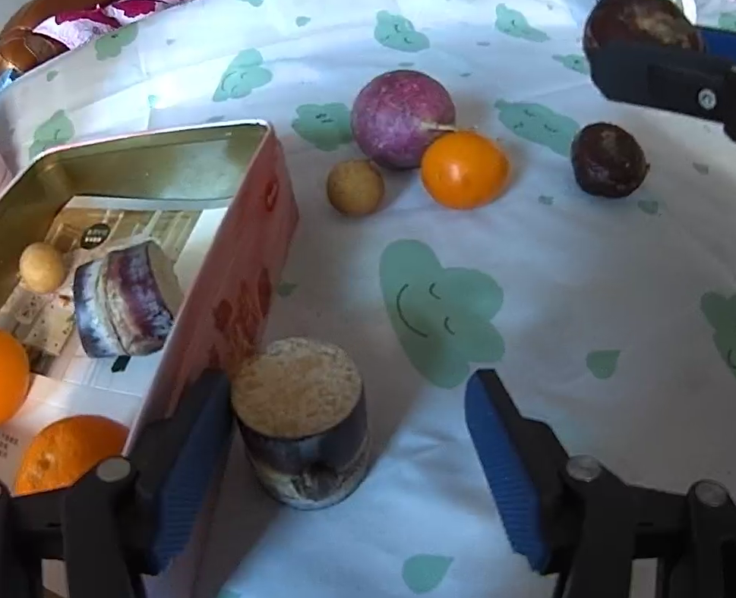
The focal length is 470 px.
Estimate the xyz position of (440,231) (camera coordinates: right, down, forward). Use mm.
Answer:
(32, -29, 198)

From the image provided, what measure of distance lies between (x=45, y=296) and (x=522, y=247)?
22.7 cm

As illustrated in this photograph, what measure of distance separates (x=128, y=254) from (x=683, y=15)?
0.692 feet

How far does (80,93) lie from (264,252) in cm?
29.8

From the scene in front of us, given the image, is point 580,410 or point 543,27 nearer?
point 580,410

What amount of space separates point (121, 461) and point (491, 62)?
1.168ft

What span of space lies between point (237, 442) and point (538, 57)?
1.171 feet

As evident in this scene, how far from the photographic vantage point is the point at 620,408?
0.134m

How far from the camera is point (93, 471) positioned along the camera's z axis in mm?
71

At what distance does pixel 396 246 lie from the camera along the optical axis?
194 millimetres

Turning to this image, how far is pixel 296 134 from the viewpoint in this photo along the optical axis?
0.265 m

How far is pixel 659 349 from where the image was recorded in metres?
0.145

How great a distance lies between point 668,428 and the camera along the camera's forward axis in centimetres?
12.6

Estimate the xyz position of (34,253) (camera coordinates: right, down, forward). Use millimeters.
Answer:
(-156, -18, 177)

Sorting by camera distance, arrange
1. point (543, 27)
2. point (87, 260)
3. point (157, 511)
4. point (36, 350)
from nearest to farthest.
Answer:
point (157, 511) → point (36, 350) → point (87, 260) → point (543, 27)

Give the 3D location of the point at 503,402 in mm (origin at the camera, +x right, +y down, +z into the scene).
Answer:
(30, 23, 99)

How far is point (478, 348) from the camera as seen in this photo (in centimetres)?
15.6

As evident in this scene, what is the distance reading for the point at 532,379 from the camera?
14.6 centimetres

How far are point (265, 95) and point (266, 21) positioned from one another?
10.2 centimetres

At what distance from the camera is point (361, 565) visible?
11.3 centimetres

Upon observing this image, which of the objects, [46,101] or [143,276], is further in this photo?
[46,101]

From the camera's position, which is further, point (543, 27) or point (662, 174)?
point (543, 27)

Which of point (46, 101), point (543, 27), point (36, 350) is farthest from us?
point (543, 27)
